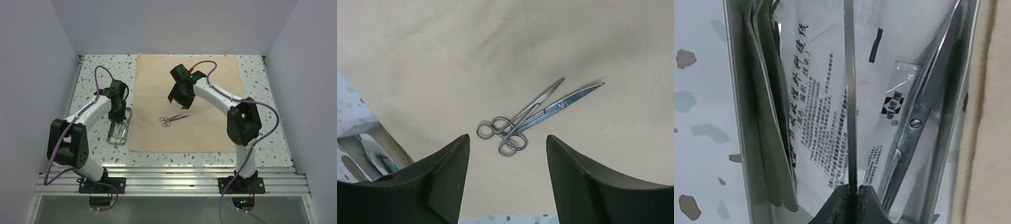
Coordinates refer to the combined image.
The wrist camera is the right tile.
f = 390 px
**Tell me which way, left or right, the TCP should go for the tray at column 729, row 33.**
Left

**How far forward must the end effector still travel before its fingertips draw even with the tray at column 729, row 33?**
1.8 inches

